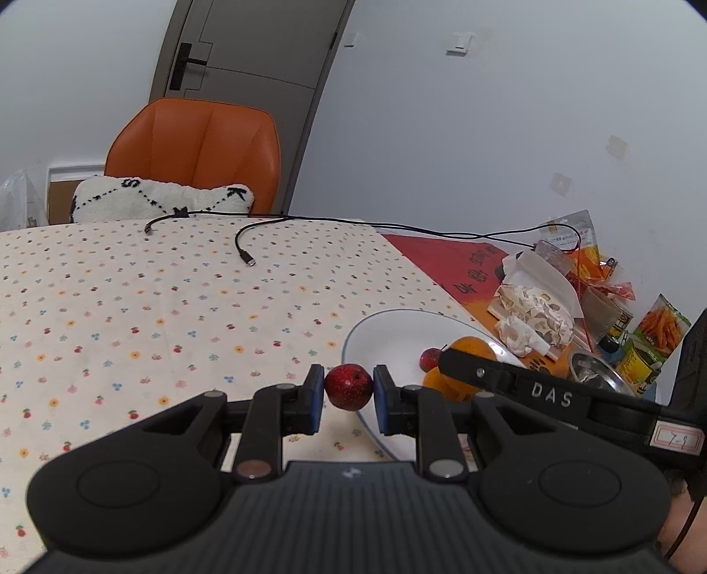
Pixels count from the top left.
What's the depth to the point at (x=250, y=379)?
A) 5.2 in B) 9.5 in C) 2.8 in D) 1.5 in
B

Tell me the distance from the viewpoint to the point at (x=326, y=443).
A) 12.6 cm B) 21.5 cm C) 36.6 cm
B

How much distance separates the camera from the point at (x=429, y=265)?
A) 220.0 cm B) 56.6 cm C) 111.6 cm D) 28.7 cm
B

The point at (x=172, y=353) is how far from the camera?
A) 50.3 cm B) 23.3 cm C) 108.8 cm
B

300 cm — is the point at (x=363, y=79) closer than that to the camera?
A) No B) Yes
B

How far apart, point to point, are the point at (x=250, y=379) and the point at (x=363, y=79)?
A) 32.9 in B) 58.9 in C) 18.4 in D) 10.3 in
B

